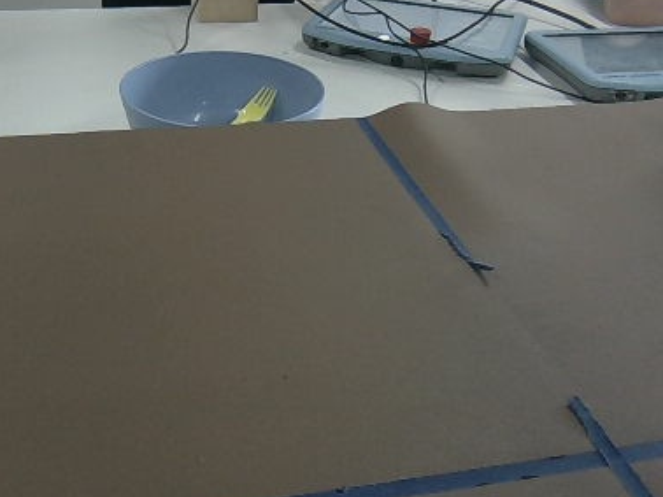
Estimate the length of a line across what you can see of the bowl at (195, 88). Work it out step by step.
True size ≈ 19.5 cm
Edge pixels: (120, 91), (321, 85)
Size in the image = √((321 − 120)² + (91 − 85)²) = 201 px
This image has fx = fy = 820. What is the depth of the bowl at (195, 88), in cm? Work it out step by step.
Distance from the camera = focal length × true size / size in the image = 820 × 19.5 / 201 = 79.6 cm
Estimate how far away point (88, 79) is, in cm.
103.0
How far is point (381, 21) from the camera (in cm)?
117.7
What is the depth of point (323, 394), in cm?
41.9
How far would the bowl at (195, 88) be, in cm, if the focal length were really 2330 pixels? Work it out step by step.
Distance from the camera = focal length × true size / size in the image = 2330 × 19.5 / 201 = 226.0 cm
